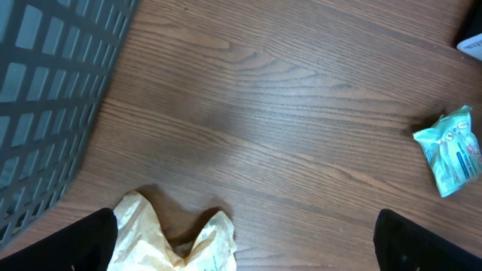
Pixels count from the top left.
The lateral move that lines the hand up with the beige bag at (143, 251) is 0.13 metres to the left.
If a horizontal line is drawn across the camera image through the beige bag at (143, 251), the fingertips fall above it.
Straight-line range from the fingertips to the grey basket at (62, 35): 0.20 metres.
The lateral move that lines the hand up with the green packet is 0.29 metres to the right.
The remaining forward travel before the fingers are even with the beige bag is 0.14 metres.
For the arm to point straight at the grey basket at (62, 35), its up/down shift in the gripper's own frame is 0.06 metres up.
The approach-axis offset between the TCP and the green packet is 0.24 metres.
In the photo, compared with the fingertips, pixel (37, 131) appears higher.
